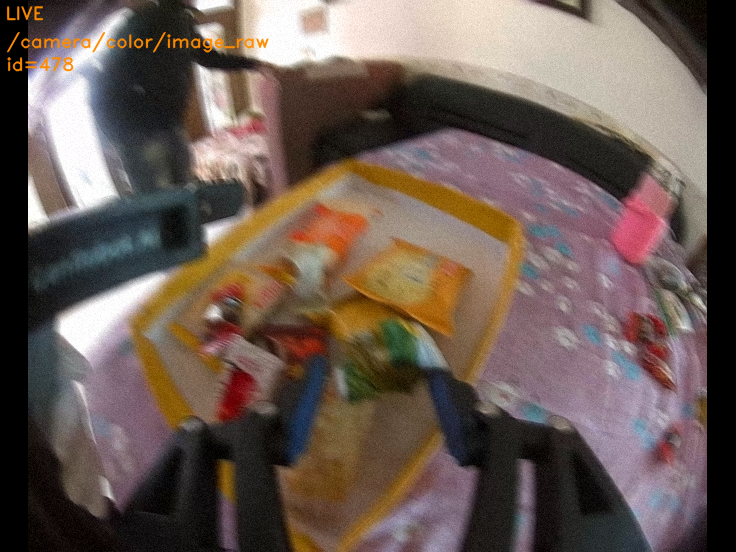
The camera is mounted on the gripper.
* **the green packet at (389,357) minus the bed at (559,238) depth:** -15.2 cm
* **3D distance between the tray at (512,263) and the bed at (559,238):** 14.5 cm
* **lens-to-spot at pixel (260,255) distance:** 23.3 cm
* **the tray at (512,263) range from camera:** 20.3 cm
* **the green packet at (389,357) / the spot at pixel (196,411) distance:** 15.1 cm
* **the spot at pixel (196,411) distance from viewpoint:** 14.4 cm
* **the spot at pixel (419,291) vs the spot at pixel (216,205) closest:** The spot at pixel (216,205)
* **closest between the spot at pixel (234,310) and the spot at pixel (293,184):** The spot at pixel (234,310)
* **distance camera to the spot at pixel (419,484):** 12.8 cm
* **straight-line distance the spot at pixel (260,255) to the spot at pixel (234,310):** 7.9 cm
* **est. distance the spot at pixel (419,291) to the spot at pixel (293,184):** 132.0 cm
